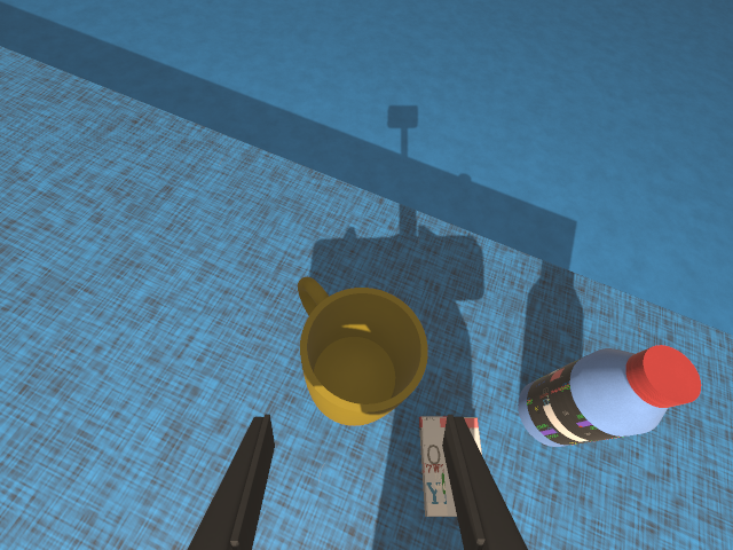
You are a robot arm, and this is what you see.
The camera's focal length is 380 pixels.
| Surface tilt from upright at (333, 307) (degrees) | 1 |
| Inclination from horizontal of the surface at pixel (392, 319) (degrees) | 89 |
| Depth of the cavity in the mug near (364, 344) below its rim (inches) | 3.0 |
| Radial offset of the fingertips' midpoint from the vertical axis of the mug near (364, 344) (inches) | 2.4 |
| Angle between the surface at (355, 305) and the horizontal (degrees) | 89 |
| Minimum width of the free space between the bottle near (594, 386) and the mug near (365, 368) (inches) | 3.6 |
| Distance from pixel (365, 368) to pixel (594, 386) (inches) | 6.1 |
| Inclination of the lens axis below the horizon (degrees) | 61 |
